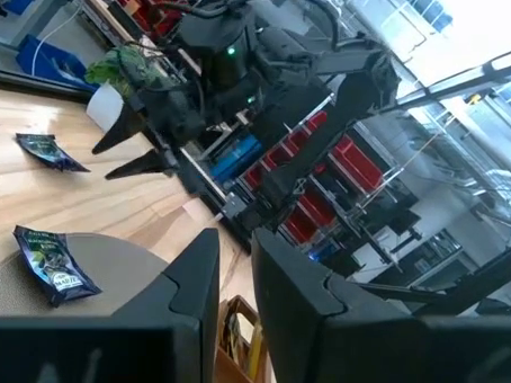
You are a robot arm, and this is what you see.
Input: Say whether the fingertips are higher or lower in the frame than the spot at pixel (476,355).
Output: higher
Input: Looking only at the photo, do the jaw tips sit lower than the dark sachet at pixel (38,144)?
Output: yes
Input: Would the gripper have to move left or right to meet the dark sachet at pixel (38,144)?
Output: left
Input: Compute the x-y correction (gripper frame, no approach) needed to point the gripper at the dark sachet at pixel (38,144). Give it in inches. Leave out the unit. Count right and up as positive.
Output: -8.1, -1.9
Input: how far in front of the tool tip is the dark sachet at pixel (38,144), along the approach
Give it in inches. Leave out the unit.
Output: 12.7
